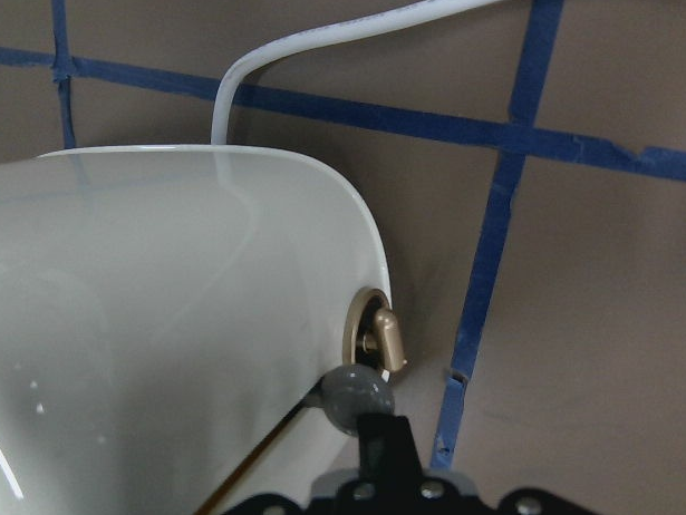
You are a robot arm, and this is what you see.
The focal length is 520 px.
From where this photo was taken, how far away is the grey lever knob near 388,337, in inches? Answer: Around 7.3 in.
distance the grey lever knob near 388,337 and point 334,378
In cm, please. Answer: 2.8 cm
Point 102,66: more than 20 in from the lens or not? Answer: No.
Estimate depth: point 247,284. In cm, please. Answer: It's about 14.5 cm away.
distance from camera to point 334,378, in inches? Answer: Around 6.7 in.
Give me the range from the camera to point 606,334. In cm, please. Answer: Its depth is about 19.5 cm.
